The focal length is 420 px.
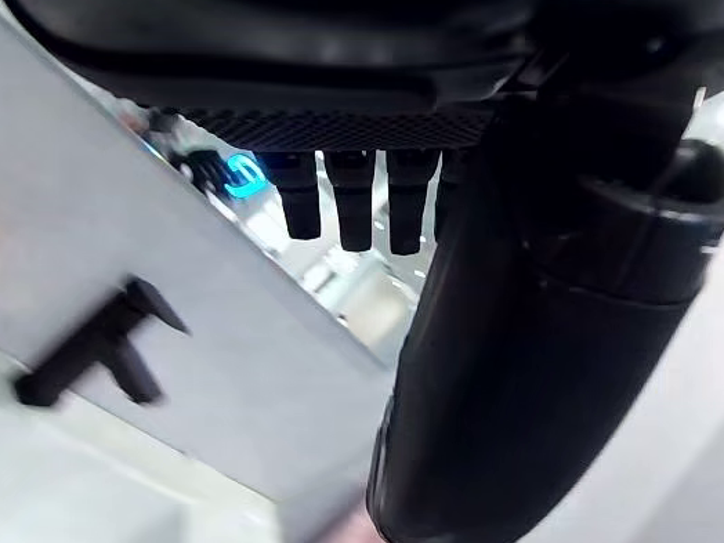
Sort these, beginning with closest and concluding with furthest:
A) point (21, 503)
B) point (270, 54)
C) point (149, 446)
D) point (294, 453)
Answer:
point (270, 54)
point (21, 503)
point (149, 446)
point (294, 453)

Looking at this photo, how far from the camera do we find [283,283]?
0.61 m

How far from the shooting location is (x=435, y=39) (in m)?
0.05

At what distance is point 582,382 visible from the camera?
0.164 feet

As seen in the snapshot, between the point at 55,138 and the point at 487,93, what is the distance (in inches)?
22.20

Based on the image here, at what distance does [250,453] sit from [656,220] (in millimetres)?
713

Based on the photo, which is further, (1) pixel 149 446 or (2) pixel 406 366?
(1) pixel 149 446

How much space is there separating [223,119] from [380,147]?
30 mm

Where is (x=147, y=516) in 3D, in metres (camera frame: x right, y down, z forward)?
(-0.243, 0.280, 0.515)

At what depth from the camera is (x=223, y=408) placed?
2.067 ft

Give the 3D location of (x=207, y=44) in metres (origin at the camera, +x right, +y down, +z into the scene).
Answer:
(-0.018, -0.027, 0.054)

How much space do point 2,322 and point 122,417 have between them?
0.565ft

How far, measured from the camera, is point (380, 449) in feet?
0.27

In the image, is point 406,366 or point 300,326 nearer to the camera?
point 406,366

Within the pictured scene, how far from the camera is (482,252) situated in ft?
0.17

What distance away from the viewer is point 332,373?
2.219 ft

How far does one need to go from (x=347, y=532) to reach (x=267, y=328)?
0.41m

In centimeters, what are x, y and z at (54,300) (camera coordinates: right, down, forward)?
(-34.8, 3.3, 53.0)

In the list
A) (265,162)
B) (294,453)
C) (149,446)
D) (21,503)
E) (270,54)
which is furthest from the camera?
(294,453)

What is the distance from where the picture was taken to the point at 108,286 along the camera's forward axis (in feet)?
1.78

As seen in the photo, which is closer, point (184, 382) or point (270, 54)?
point (270, 54)

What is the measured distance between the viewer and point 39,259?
1.691 feet

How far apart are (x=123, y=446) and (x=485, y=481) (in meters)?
0.59
